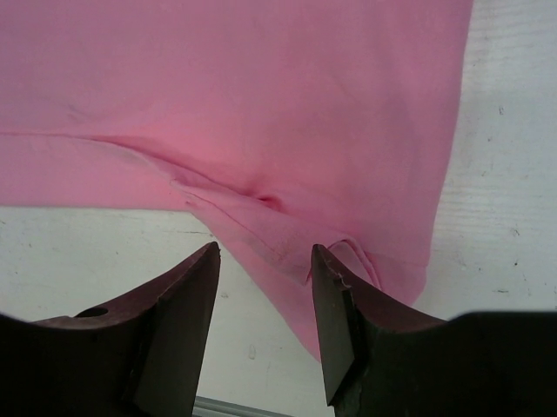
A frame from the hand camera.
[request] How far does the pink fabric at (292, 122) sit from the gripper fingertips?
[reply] 8.9 cm
